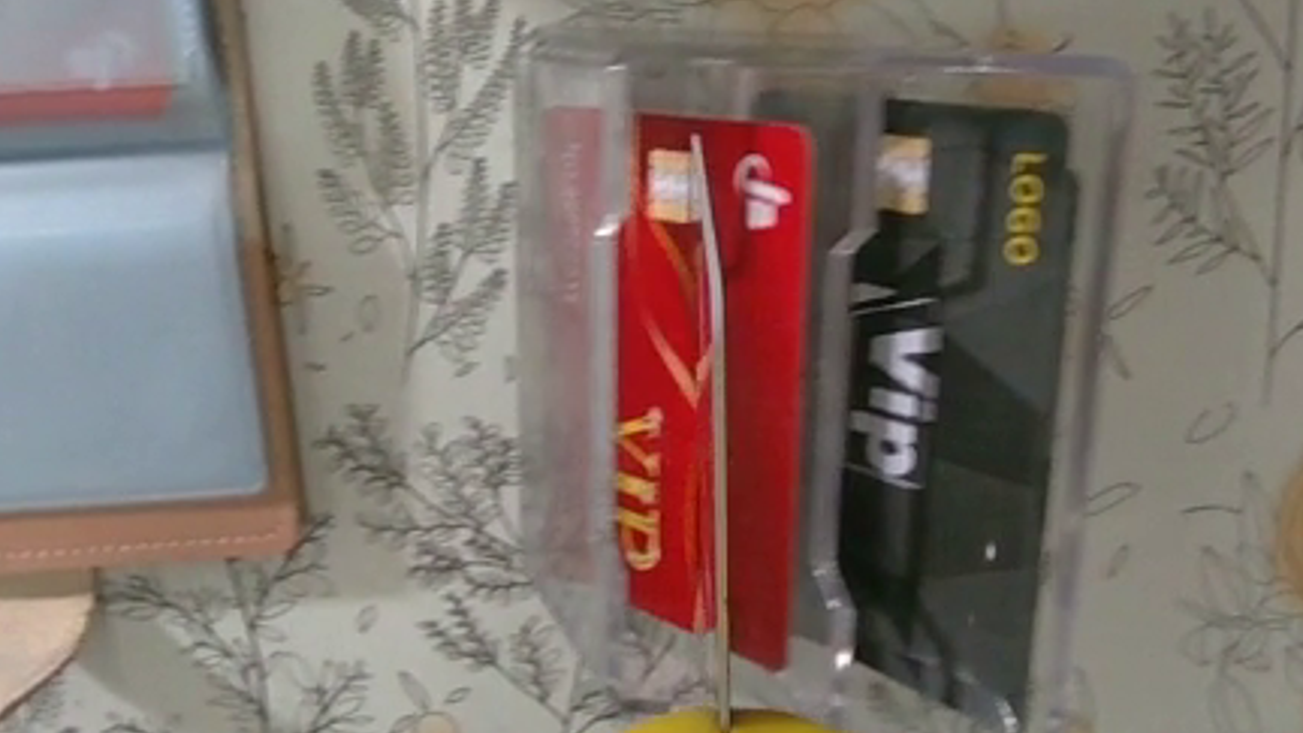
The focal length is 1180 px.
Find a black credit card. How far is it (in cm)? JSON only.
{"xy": [960, 282], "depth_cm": 16.7}
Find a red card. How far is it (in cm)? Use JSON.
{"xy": [758, 161], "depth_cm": 17.1}
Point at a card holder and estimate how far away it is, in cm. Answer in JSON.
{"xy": [16, 366], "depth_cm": 20.2}
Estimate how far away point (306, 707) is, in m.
0.232
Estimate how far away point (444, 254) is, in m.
0.213
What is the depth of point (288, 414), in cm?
21.5
